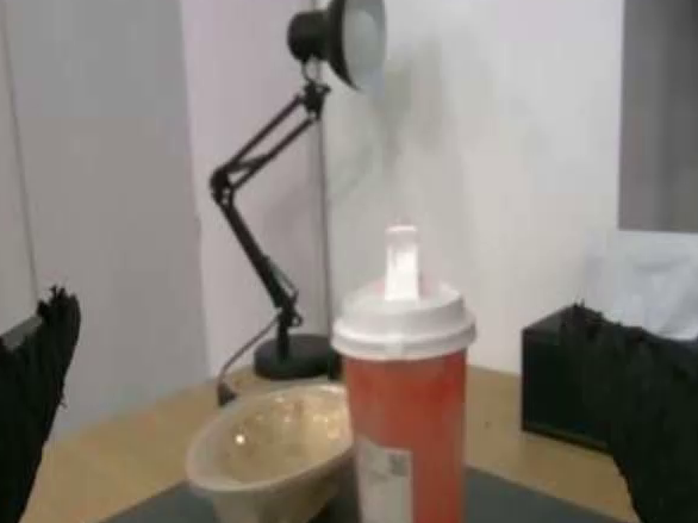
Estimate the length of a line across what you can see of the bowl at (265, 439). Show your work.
True span ≈ 13.3 cm
Edges: (232, 403), (325, 505)
Span in the image = sqrt((325 - 232)^2 + (505 - 403)^2) = 138 px
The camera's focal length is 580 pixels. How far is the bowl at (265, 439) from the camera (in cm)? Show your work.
Depth = focal length * true span / span in the image = 580 * 13.3 / 138 = 55.9 cm
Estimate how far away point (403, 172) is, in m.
0.985
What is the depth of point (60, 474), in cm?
71.7
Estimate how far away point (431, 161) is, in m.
0.937
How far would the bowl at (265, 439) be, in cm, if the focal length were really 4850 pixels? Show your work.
Depth = focal length * true span / span in the image = 4850 * 13.3 / 138 = 467.4 cm
